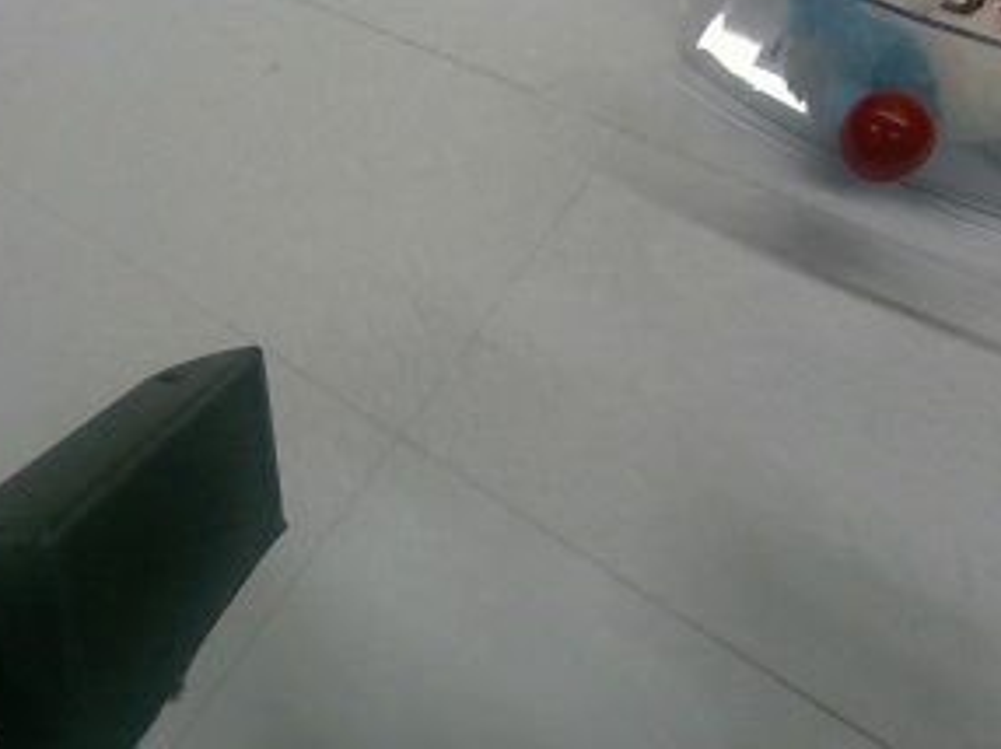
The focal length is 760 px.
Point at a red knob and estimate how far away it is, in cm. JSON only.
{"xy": [887, 134], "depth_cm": 13.8}
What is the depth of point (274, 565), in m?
0.152
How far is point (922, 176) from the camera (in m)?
0.173
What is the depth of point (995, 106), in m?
0.149
